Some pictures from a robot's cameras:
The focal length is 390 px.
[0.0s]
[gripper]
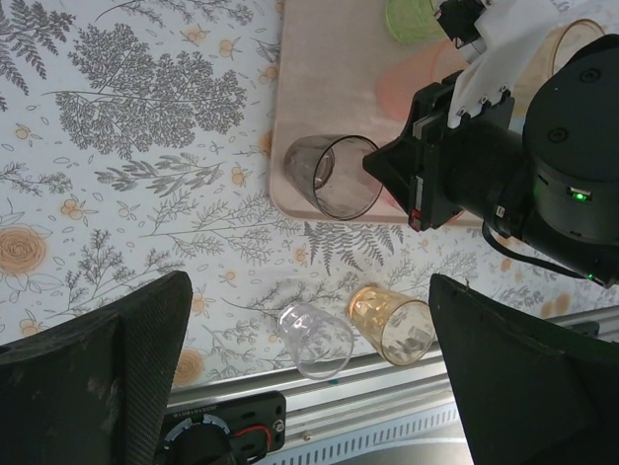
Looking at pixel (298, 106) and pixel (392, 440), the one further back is pixel (392, 440).
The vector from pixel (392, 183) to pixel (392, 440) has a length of 39.7 cm.
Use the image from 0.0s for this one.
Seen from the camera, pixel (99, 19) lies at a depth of 30.5 cm.
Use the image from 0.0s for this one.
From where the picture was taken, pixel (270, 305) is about 41.6 cm away.
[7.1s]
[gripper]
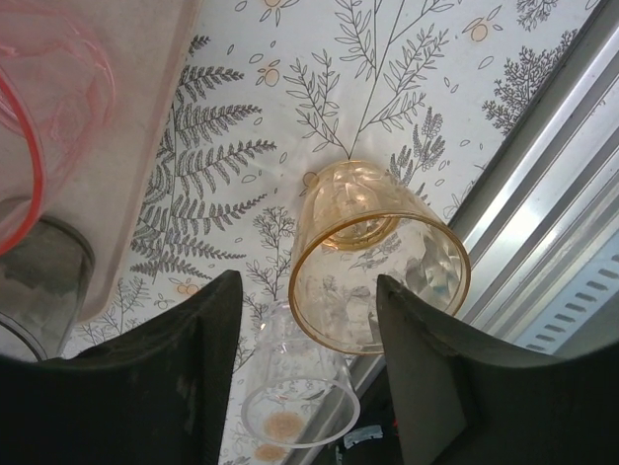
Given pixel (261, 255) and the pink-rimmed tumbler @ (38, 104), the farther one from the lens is pixel (261, 255).
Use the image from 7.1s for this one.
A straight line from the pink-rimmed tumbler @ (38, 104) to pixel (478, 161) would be 22.6 cm long.
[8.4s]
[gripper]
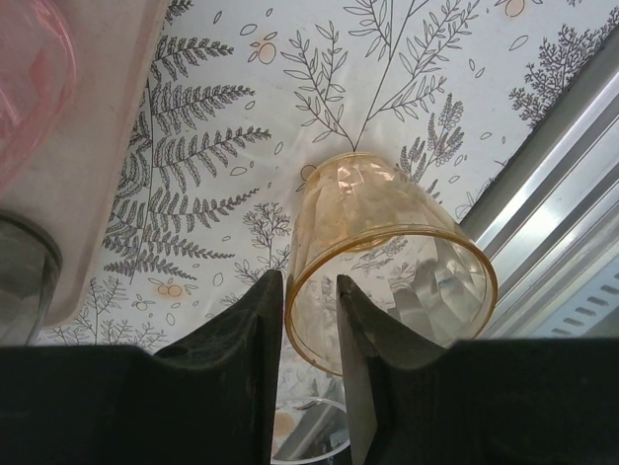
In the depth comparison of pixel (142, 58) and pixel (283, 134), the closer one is pixel (142, 58).
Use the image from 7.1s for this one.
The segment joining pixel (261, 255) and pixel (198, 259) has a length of 3.8 cm.
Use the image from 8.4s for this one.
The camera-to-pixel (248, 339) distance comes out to 8.2 cm.
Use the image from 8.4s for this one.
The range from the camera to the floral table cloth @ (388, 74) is 16.3 cm.
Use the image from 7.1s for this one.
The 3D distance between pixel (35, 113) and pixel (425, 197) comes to 20.6 cm.
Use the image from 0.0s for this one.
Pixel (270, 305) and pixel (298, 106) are 21.0 cm apart.
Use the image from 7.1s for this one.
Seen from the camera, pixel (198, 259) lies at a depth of 23.6 cm.
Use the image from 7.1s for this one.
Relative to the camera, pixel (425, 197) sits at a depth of 22.4 cm.
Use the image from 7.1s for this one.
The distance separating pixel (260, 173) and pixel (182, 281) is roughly 9.0 cm.
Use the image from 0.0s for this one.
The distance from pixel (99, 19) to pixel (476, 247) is 50.0 cm.
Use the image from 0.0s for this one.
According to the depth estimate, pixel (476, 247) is 53.6 cm from the camera.
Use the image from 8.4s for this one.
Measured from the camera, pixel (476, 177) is 19.5 cm away.
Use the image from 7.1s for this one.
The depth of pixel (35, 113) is 18.1 cm.
